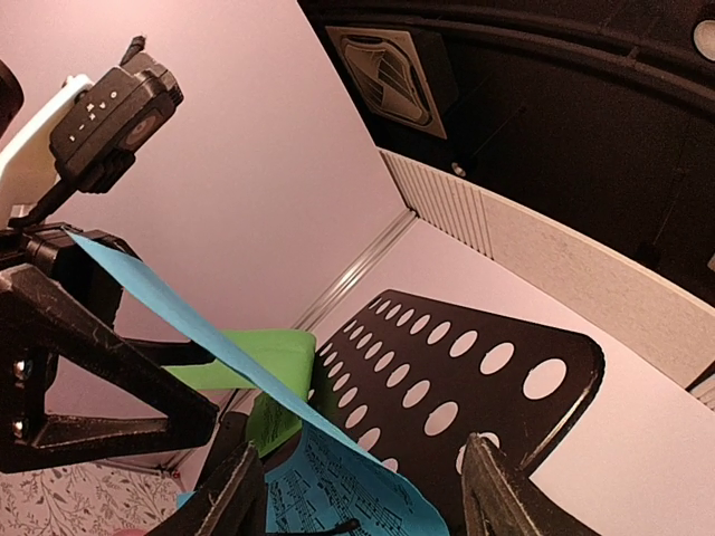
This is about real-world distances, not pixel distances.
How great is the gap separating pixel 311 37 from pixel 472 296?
1.966ft

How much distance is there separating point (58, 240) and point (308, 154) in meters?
0.61

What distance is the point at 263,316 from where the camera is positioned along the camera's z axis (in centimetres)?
83.1

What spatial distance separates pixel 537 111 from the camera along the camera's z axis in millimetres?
2291

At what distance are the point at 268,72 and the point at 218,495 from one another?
0.62m

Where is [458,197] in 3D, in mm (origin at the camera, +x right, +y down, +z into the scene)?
(199, -136, 732)

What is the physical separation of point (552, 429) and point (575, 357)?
0.04 m

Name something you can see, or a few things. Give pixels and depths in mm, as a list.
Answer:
- green sheet [282,353]: 431 mm
- blue sheet [335,491]: 180 mm
- black perforated music rack [469,380]: 190 mm

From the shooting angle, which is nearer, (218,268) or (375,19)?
(218,268)

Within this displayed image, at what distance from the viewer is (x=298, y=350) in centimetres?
44.4

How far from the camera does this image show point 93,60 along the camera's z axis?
1.230ft

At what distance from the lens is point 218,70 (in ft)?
1.65

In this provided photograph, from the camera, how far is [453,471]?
0.463ft

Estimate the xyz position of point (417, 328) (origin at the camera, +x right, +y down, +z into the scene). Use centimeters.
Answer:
(4.8, 5.2, 30.9)

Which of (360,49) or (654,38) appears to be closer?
(654,38)

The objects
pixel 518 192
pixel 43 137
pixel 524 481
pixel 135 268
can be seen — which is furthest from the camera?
pixel 518 192

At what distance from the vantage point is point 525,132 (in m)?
2.52

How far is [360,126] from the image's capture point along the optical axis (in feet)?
2.41
